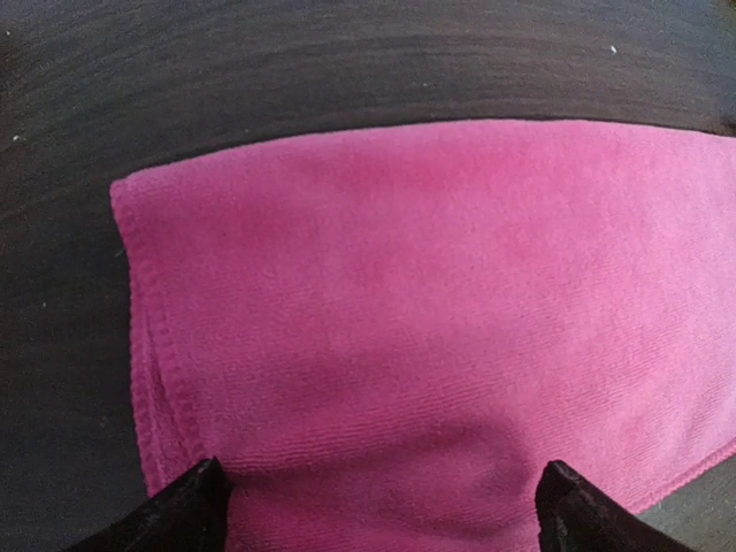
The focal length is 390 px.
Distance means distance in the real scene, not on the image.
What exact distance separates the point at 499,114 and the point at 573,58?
0.218 ft

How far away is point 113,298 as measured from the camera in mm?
111

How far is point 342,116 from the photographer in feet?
0.429

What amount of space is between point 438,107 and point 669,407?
0.141 m

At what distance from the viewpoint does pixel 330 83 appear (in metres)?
0.133

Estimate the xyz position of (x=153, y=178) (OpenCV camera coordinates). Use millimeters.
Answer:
(-65, -32, 97)

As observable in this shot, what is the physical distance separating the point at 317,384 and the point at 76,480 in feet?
0.331

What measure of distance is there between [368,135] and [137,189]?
7.1 cm

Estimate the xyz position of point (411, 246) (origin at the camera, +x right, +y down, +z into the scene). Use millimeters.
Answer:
(9, -11, 106)

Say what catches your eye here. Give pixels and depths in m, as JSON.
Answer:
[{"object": "towel", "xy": [438, 309], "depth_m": 0.105}]

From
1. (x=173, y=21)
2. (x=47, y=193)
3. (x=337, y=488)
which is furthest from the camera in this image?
(x=173, y=21)

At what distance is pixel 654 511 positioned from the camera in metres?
0.113

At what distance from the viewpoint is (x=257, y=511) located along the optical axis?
9.1 cm

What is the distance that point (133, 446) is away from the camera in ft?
0.335

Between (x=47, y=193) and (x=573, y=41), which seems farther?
(x=573, y=41)

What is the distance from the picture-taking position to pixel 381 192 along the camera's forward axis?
107mm

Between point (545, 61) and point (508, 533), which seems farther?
point (545, 61)

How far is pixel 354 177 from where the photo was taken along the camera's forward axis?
0.107 metres
